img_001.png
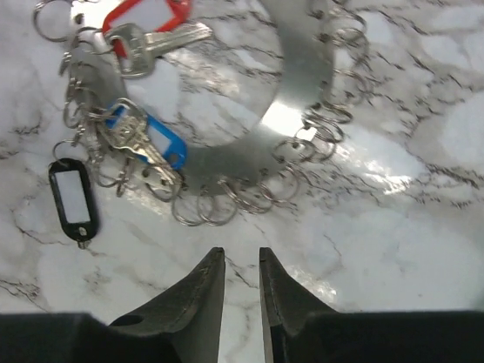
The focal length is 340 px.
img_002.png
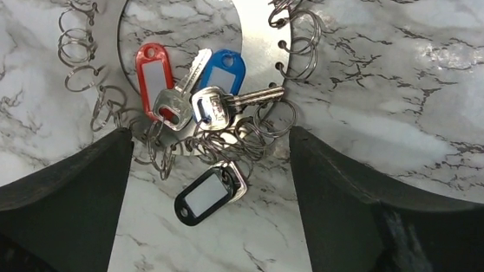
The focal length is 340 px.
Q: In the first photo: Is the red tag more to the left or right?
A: left
